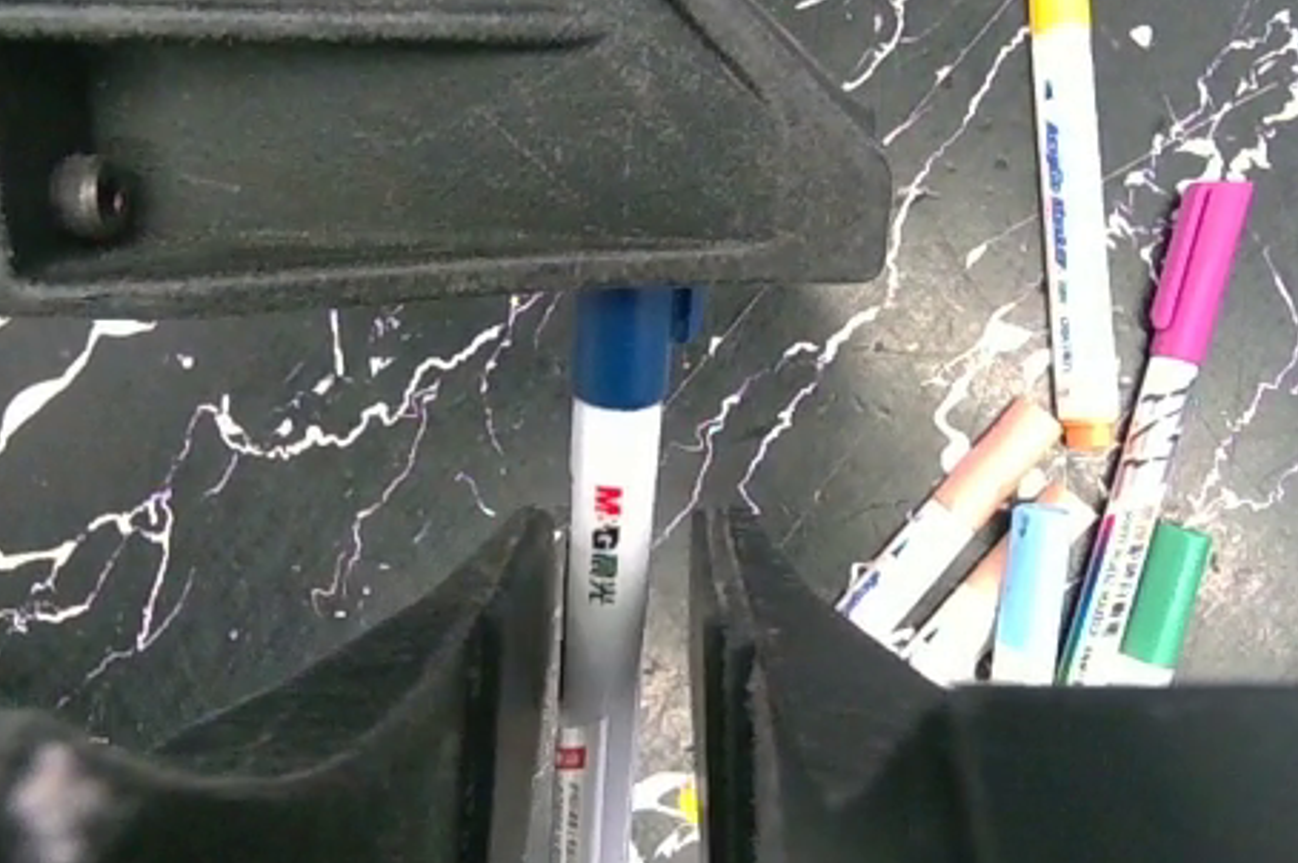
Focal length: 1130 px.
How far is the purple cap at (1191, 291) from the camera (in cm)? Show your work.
True span ≈ 3.9 cm
Edges: (1173, 358), (1221, 182)
Span in the image = √((1221 - 1173)² + (358 - 182)²) = 182 px
Depth = focal length × true span / span in the image = 1130 × 3.9 / 182 = 24.2 cm
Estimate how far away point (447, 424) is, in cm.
27.5
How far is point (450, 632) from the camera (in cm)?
9.6
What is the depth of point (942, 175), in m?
0.26
